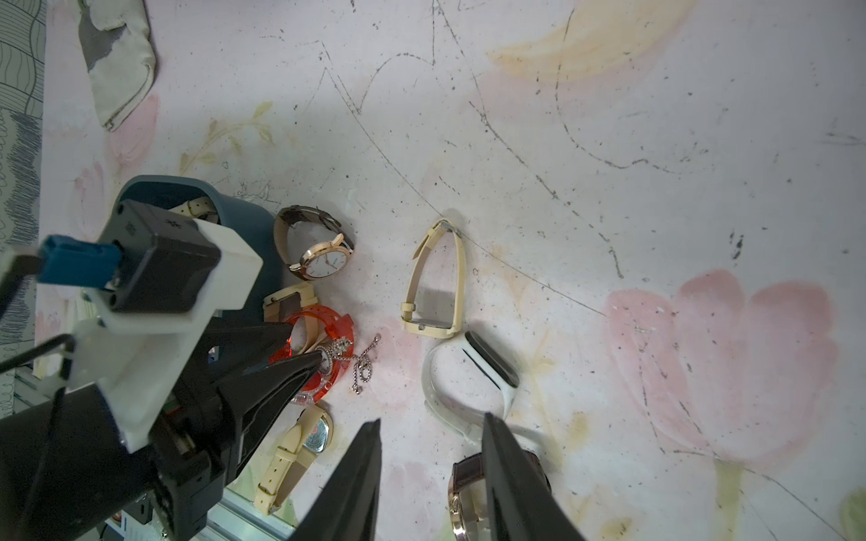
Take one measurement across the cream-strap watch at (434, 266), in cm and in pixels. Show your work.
True size ≈ 7.4 cm
Opposite edges: (430, 336), (437, 221)
Size in pixels = √((437 - 430)² + (336 - 221)²) = 115 px
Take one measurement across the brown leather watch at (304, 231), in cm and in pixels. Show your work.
True size ≈ 6.7 cm
Opposite edges: (289, 207), (332, 274)
Size in pixels = √((332 - 289)² + (274 - 207)²) = 80 px
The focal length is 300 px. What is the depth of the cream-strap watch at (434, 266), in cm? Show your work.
Depth = focal length · true size / size in pixels = 300 · 7.4 / 115 = 19.3 cm
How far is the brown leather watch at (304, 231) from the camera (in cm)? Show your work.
Depth = focal length · true size / size in pixels = 300 · 6.7 / 80 = 25.1 cm
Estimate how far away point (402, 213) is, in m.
0.243
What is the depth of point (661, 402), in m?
0.180
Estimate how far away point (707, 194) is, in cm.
17.2
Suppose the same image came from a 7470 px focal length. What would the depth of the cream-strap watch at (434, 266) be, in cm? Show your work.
Depth = focal length · true size / size in pixels = 7470 · 7.4 / 115 = 480.7 cm
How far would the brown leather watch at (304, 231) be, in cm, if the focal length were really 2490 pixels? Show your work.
Depth = focal length · true size / size in pixels = 2490 · 6.7 / 80 = 208.5 cm
